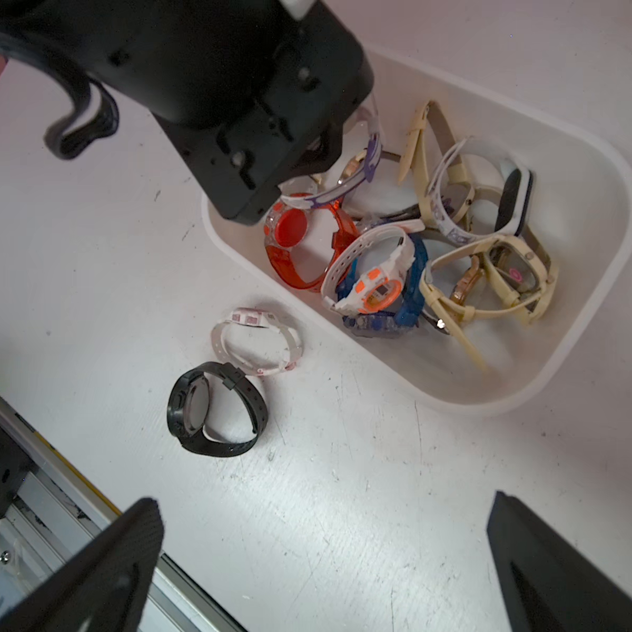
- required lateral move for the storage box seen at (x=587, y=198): right
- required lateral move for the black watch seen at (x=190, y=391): left
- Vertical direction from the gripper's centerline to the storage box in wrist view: up
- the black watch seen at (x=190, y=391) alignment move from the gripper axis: left by 10.4 cm, down by 7.0 cm
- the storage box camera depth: 21.2 cm
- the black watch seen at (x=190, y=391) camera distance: 25.2 cm
